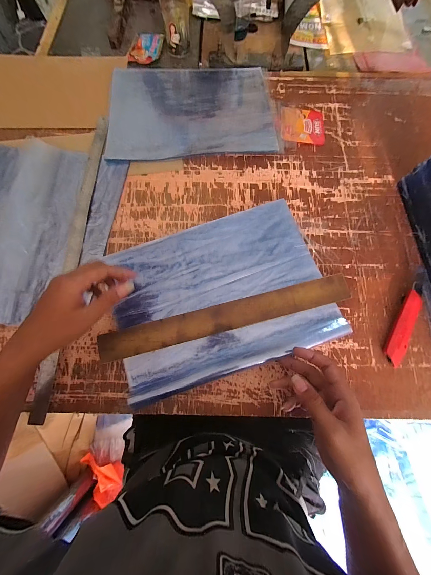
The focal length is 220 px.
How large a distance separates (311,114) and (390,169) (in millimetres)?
218

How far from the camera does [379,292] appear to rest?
1.343 feet

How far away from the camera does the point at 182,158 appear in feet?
1.58

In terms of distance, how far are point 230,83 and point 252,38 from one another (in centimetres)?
24.5

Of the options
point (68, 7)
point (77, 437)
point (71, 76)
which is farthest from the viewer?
point (77, 437)

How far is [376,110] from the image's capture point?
53.1cm

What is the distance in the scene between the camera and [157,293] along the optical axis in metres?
0.40

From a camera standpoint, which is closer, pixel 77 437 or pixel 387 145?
pixel 387 145

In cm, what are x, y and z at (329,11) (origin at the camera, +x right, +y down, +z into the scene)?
(33.9, -82.3, 66.5)

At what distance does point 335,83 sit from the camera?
555mm

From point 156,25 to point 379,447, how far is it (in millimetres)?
1920

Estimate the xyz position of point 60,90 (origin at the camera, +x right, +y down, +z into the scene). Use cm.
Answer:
(-37.5, -47.7, 53.8)

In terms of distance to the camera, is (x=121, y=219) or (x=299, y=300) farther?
(x=121, y=219)

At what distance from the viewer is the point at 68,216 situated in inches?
17.20

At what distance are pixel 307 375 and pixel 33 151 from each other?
657 mm

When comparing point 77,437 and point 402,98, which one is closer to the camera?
point 402,98

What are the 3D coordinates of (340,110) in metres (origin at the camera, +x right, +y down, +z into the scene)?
(0.296, -0.418, 0.527)

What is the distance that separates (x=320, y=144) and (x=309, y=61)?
12.12 inches

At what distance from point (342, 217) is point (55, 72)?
0.74 meters

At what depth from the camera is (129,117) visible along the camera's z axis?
1.606 feet

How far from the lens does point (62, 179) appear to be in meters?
0.45

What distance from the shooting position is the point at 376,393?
368 millimetres

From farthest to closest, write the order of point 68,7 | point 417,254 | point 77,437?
point 77,437
point 68,7
point 417,254
